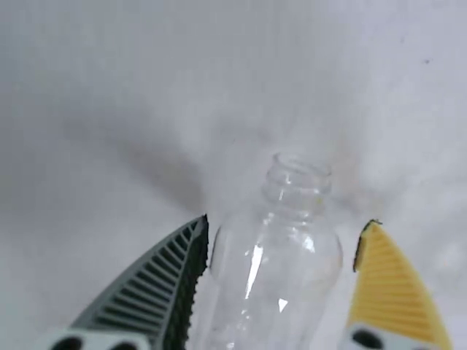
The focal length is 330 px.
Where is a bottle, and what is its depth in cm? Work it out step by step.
Location: (276, 262)
Edges: (214, 246), (341, 266)
Size in the image = sqrt((341 - 214)**2 + (266 - 246)**2) = 129 px
True size ~ 5.3 cm
Distance = focal length * true size / size in the image = 330 * 5.3 / 129 = 13.6 cm
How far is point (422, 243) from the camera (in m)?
0.134
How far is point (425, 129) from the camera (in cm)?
11.6
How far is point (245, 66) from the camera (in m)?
0.107
